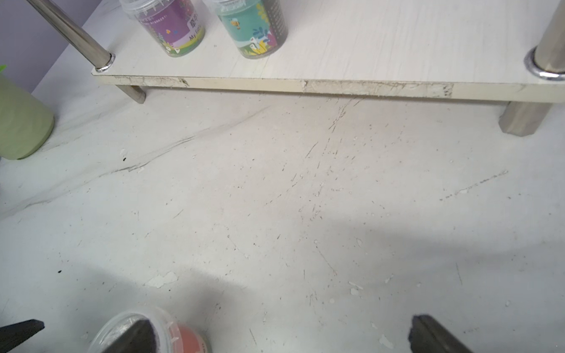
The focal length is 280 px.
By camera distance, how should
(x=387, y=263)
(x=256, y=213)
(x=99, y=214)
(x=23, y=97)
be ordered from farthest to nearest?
(x=23, y=97) > (x=99, y=214) > (x=256, y=213) > (x=387, y=263)

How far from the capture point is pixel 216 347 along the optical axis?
0.232 m

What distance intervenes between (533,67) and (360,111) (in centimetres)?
13.5

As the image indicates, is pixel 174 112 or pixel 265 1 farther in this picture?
pixel 174 112

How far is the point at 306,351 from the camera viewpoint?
8.29 inches

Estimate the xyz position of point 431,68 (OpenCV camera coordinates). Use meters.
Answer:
(0.109, -0.074, 0.208)

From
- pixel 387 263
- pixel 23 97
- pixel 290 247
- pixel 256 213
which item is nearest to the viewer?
pixel 387 263

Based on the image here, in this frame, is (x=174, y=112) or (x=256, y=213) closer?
(x=256, y=213)

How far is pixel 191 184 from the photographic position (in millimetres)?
318

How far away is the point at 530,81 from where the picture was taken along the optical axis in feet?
0.591

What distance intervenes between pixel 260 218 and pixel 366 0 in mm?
216

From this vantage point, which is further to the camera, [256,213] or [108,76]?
[108,76]

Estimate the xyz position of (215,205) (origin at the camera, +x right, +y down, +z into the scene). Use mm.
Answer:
(-70, 28, 295)

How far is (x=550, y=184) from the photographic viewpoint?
0.687ft

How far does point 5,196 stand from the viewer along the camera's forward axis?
423mm

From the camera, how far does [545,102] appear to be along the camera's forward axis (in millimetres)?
186

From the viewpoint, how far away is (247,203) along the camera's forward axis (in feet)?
0.932

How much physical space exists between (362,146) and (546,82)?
0.132 meters

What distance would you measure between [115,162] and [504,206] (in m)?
0.424

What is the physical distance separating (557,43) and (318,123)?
0.183 metres

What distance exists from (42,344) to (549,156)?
1.587ft

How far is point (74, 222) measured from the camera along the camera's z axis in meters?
0.350

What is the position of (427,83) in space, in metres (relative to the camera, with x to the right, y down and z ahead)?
(0.105, -0.063, 0.204)
